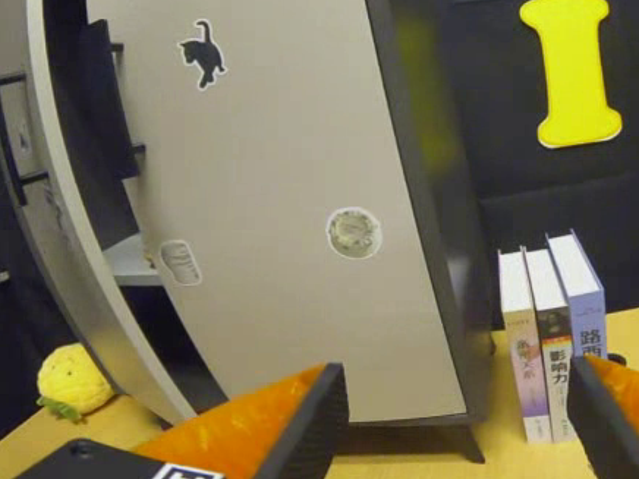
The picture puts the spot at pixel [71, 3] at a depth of 568mm.
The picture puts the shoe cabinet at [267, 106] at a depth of 346mm.
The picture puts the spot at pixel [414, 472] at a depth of 507mm.
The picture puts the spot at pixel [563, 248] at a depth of 510mm.
